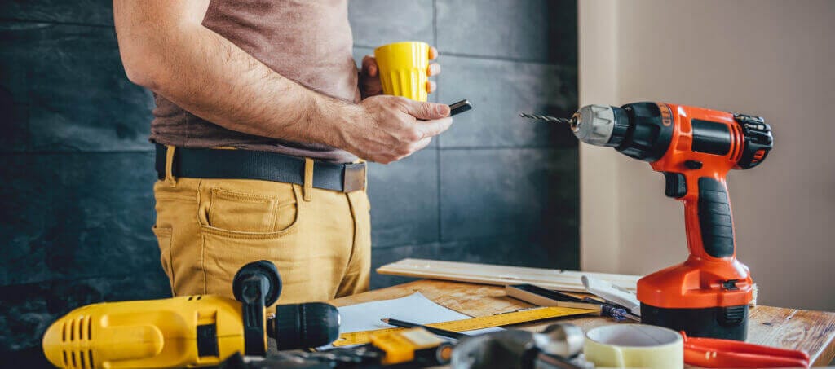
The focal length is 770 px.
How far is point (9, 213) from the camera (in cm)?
161.1
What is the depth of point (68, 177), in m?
1.680
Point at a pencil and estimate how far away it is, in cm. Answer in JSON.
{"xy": [426, 327], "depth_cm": 85.9}
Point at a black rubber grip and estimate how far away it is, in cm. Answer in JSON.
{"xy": [715, 218], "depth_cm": 87.8}
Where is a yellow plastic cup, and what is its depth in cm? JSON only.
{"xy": [404, 68], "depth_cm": 111.2}
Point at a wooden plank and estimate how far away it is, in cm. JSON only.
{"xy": [501, 274], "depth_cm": 121.3}
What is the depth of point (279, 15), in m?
1.108
